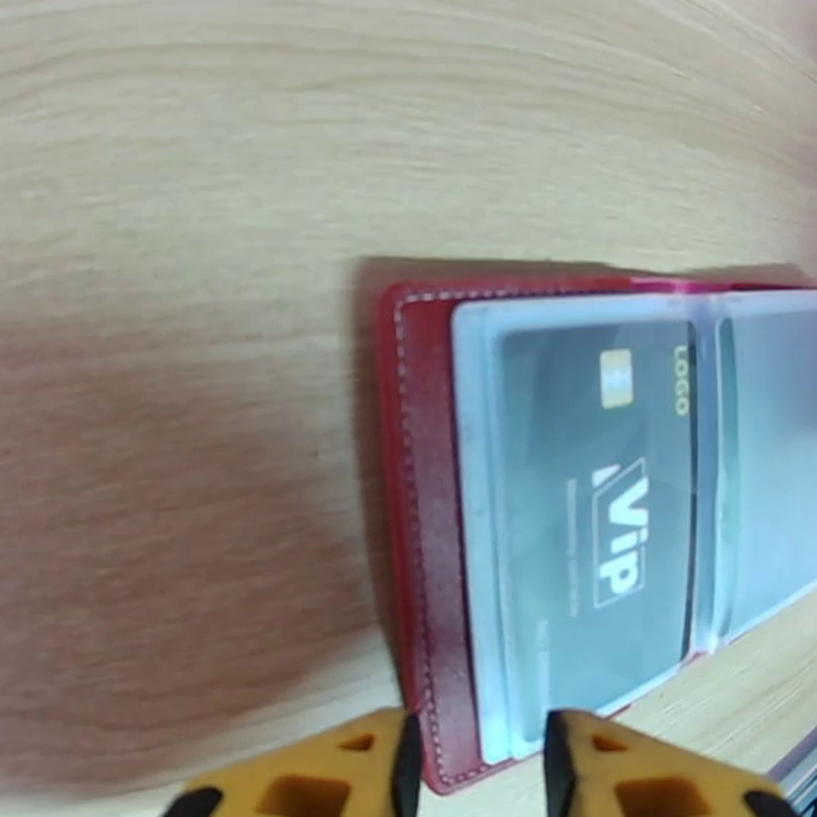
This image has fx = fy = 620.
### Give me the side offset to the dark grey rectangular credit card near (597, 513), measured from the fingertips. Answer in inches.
right: 0.9

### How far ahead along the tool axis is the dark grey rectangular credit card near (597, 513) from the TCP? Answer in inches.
1.5

